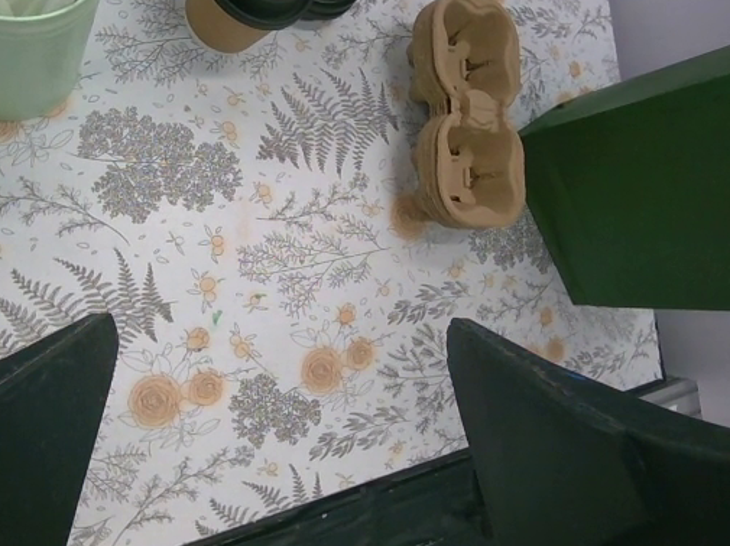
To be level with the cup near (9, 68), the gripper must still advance 20.3 centimeters.
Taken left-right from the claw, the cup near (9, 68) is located 15.5 centimeters to the left.
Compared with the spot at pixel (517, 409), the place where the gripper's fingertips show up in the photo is higher.
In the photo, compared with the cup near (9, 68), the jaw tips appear lower.
